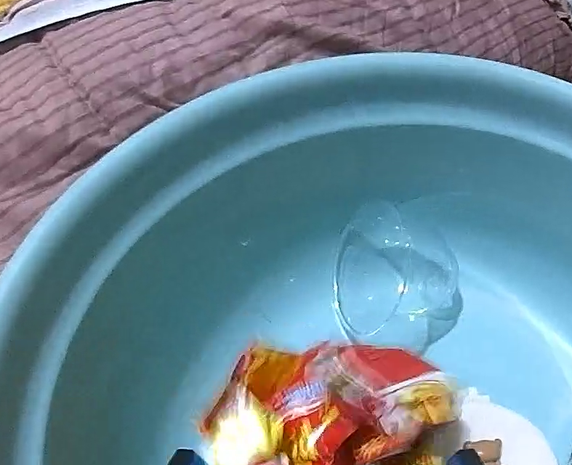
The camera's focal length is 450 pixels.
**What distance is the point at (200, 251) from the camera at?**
169 millimeters

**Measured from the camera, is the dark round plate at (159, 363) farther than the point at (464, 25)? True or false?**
I can't answer that: there isn't a dark round plate in the photo.

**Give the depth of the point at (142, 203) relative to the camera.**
153 millimeters

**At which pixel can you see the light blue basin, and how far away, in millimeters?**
(155, 305), 156 millimeters

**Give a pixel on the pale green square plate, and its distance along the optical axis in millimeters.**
I don't see a pale green square plate.

